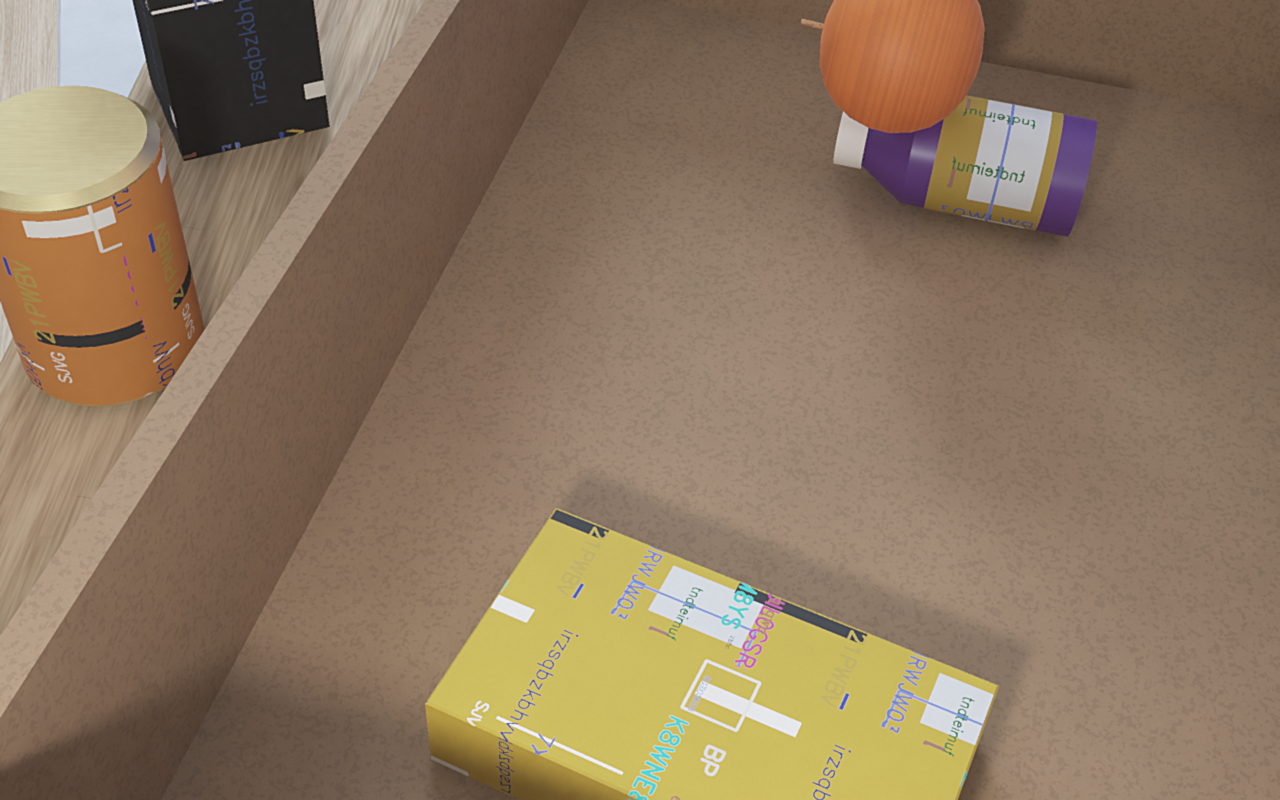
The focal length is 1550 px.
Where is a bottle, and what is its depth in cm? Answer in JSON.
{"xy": [982, 163], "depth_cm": 69.1}
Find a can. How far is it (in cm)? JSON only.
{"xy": [92, 247], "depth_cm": 56.8}
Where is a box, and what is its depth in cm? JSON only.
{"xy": [690, 689], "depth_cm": 50.4}
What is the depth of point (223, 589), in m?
0.522
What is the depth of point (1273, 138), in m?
0.783
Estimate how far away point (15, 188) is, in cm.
55.2
